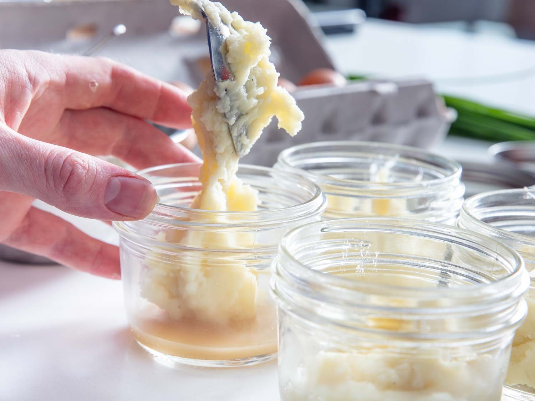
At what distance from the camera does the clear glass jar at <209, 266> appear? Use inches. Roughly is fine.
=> 13 in
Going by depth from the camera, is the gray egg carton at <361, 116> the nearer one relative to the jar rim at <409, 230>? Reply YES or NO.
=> NO
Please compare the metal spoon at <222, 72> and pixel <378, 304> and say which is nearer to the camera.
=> Pixel <378, 304>
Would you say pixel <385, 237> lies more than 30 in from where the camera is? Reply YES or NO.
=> NO
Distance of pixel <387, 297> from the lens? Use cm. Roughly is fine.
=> 27 cm
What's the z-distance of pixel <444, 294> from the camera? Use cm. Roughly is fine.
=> 27 cm
